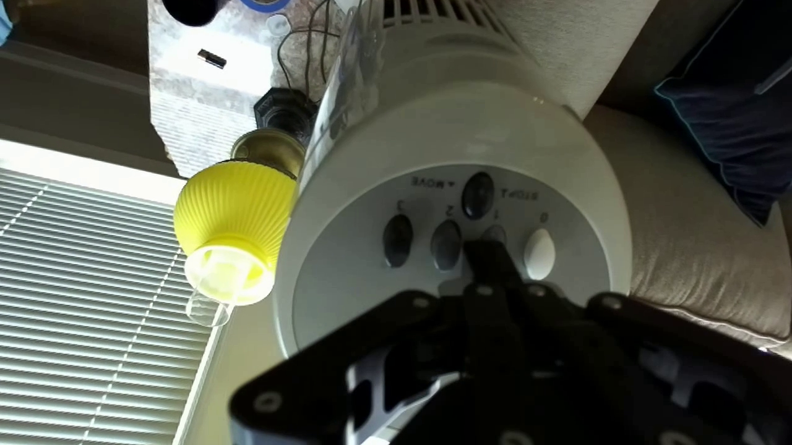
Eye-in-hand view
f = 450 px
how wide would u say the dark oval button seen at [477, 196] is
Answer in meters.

0.011

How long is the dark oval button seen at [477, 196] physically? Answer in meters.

0.017

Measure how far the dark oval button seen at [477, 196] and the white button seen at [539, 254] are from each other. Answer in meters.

0.033

